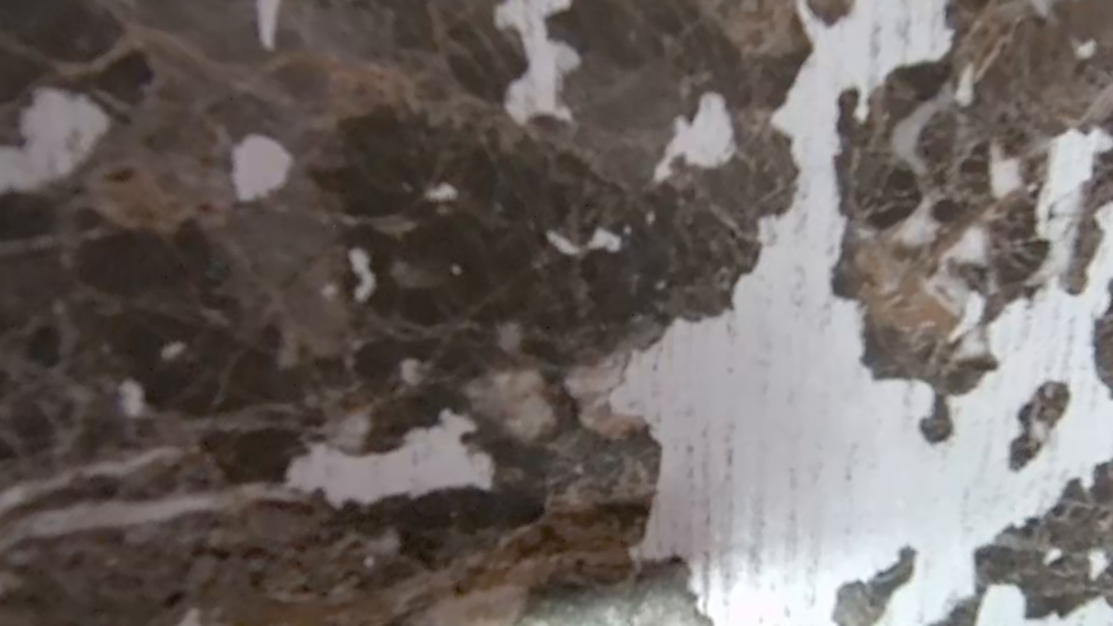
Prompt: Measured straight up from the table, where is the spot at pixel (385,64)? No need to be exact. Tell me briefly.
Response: The spot at pixel (385,64) is 0 cm above the table.

